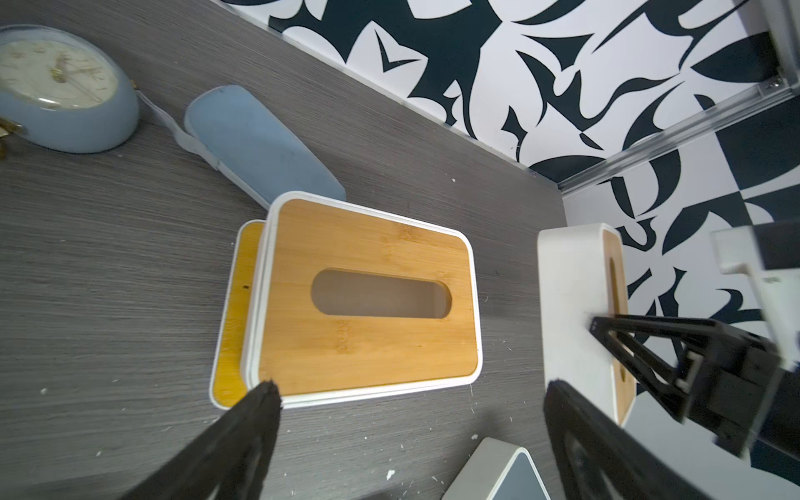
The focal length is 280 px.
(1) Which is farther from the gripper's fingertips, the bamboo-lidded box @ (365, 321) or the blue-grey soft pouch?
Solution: blue-grey soft pouch
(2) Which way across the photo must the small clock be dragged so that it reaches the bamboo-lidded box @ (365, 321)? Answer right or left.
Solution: right
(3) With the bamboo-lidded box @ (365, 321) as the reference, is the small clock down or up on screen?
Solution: up
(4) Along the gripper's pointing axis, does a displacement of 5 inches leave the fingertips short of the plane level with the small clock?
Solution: Yes.
